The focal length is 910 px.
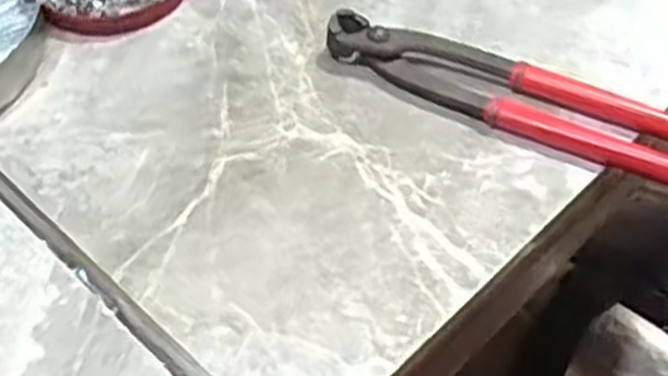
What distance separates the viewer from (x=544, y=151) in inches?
15.99

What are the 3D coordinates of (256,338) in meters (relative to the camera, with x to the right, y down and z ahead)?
(-0.029, 0.057, 0.352)

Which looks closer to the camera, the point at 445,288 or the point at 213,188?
the point at 445,288

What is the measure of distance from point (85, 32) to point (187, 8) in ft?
0.179

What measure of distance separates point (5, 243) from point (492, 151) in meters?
0.212

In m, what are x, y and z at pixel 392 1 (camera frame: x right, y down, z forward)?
(0.032, -0.100, 0.481)

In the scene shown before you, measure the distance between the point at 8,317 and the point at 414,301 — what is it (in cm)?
15.7

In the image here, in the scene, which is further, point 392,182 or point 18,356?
point 392,182

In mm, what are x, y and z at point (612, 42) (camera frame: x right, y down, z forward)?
(143, -74, 455)

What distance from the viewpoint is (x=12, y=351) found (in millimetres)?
352

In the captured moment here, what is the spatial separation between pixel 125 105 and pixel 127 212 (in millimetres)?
65

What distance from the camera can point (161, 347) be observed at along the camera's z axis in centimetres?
35.2

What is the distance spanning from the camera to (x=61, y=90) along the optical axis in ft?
1.462

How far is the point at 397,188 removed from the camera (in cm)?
39.7

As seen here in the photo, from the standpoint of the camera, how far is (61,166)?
411 millimetres

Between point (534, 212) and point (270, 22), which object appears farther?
point (270, 22)

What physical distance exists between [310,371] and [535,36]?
217 mm

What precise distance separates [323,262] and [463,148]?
88 millimetres

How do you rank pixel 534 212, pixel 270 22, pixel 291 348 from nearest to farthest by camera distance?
pixel 291 348 < pixel 534 212 < pixel 270 22

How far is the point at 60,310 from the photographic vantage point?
364 millimetres

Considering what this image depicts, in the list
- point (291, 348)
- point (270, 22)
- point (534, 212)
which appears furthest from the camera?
point (270, 22)

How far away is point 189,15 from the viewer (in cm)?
48.0

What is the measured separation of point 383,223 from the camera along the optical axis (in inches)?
15.16
